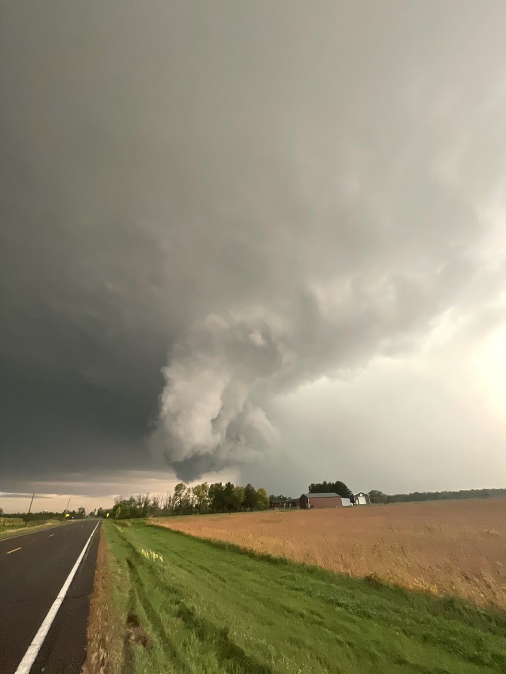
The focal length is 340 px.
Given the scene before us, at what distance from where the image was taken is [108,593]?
1068 cm

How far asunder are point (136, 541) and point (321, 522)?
32.6 m

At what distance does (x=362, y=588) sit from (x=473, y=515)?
50840 millimetres

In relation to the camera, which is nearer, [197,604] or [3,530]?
[197,604]

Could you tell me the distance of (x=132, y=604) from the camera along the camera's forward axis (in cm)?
955

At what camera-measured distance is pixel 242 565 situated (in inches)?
696

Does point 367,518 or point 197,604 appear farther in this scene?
point 367,518

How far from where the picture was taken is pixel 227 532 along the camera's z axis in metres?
34.2

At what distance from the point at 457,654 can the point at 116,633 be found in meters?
7.61

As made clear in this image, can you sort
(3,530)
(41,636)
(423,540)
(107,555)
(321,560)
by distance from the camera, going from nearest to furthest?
(41,636) → (321,560) → (107,555) → (423,540) → (3,530)

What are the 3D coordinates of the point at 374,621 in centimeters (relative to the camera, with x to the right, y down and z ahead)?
(337, 791, 952)

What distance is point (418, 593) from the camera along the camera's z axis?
1176cm

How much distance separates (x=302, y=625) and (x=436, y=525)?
37.1m

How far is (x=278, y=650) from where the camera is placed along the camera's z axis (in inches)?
284

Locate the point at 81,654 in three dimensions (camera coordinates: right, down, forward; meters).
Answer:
(-3.13, 5.80, 6.27)

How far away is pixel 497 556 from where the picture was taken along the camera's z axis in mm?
16500

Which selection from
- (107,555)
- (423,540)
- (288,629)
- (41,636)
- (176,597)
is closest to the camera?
(41,636)

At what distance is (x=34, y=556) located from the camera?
1986 centimetres

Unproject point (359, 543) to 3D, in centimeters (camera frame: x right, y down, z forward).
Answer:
(714, 1389, 2298)

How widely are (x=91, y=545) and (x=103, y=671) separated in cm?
2616

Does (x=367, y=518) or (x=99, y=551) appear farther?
(x=367, y=518)

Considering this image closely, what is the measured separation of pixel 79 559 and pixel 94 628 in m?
14.1

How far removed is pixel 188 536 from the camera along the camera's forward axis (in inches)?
1387
